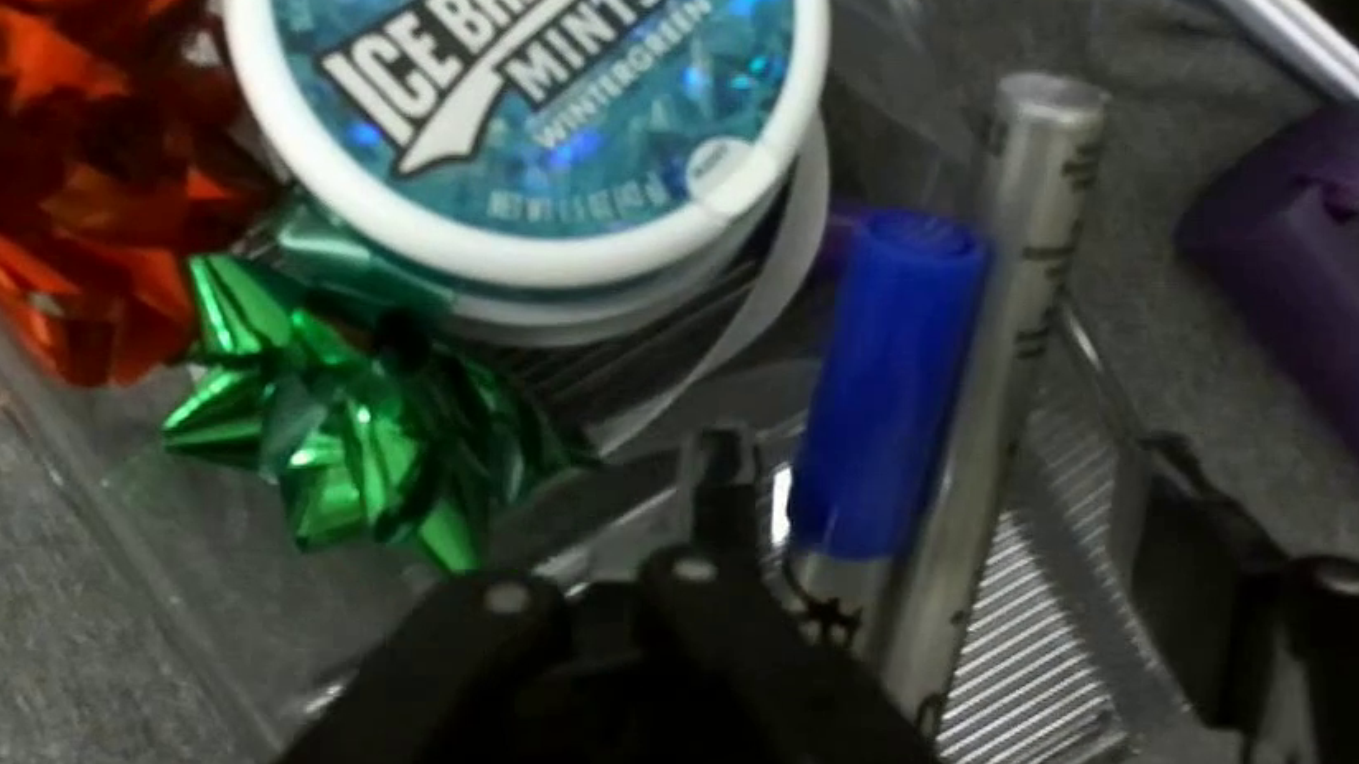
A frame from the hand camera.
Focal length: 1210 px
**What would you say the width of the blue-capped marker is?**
0.7 inches

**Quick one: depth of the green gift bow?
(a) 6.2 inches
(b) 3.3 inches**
(a)

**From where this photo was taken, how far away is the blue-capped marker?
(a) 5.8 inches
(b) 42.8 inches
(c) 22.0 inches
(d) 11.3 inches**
(a)

